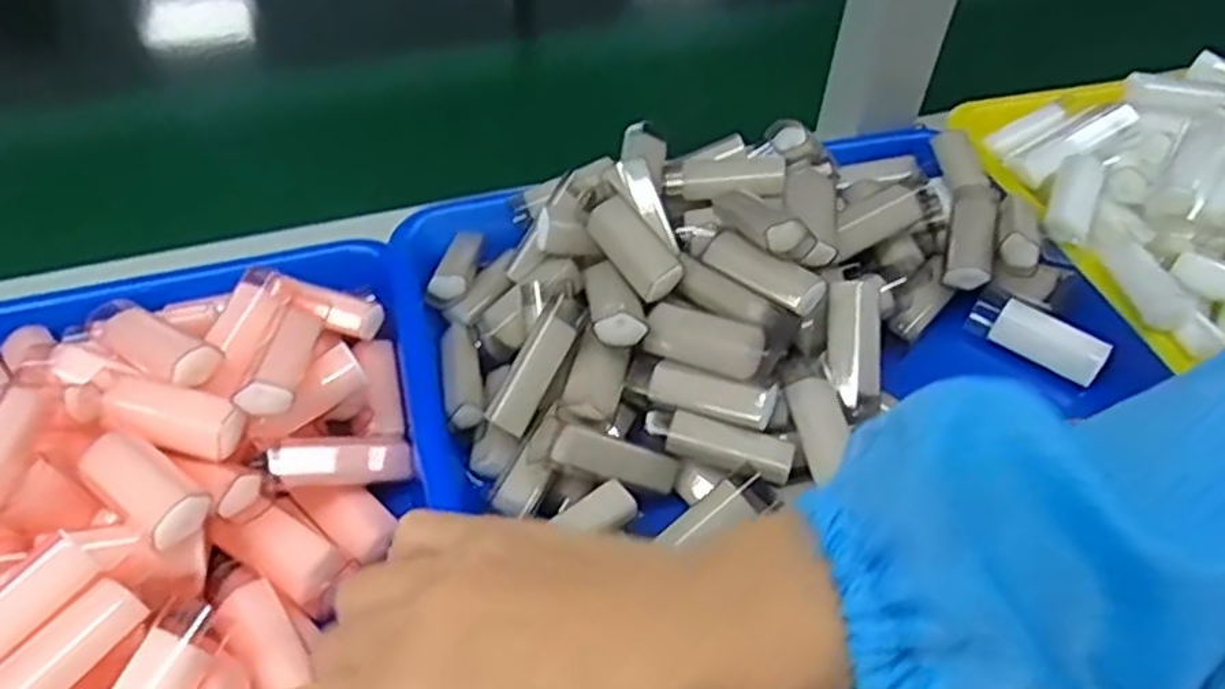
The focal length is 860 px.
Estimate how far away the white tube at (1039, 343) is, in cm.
41.6
